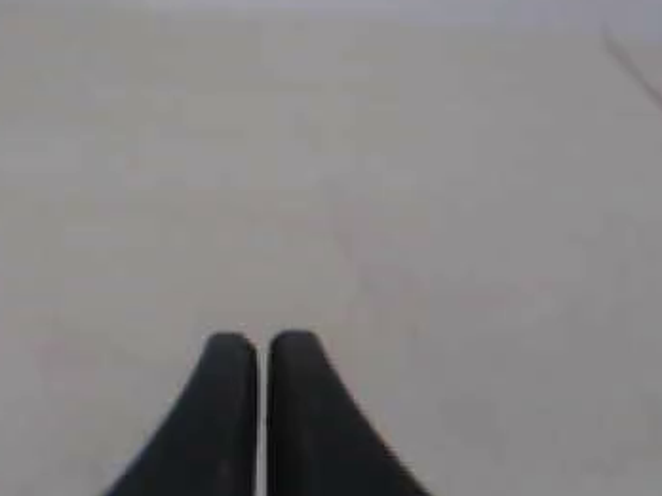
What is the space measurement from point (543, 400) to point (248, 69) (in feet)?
1.020

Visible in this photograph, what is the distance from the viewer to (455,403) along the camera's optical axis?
39.5 centimetres

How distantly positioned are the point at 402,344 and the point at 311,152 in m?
0.158

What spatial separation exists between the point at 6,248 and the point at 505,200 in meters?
0.266

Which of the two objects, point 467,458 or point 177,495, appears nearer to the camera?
point 177,495

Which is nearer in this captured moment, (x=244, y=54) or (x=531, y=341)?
(x=531, y=341)

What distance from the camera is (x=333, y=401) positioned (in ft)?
0.319

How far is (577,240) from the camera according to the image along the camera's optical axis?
1.656 ft

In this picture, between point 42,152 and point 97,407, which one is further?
point 42,152

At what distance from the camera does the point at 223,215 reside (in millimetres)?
478

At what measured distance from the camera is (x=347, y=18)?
2.211 feet

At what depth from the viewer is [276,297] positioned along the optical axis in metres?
0.432

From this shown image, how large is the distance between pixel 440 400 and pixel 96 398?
13.8 centimetres

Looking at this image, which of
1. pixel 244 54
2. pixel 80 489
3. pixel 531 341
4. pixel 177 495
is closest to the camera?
pixel 177 495

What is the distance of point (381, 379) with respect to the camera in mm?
400

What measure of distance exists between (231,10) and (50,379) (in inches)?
14.36

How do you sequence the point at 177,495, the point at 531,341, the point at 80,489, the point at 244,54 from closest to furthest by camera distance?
1. the point at 177,495
2. the point at 80,489
3. the point at 531,341
4. the point at 244,54

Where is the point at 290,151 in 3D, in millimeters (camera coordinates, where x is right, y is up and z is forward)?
(-23, 56, 536)

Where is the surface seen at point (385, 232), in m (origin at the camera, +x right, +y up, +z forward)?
(0.028, 0.008, 0.486)

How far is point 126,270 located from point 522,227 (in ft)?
0.693

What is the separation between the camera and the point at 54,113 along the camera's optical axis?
21.00 inches

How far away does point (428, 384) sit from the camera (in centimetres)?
40.2

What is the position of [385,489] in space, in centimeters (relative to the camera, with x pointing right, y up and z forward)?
(0.5, -2.1, 8.4)
